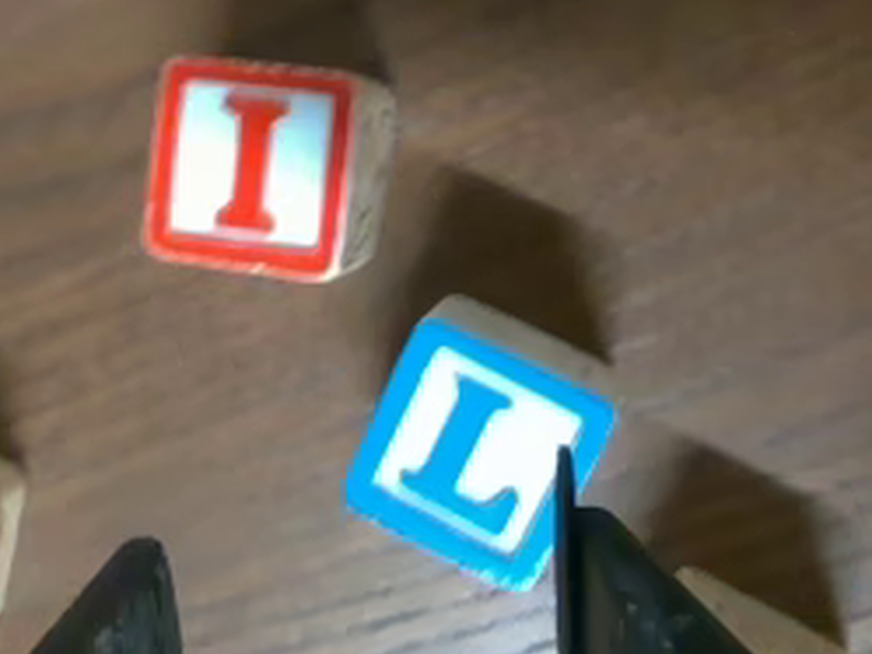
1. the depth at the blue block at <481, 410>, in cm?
I'd estimate 15.8 centimeters.
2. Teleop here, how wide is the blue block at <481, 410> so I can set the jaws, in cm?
About 2.6 centimeters across.
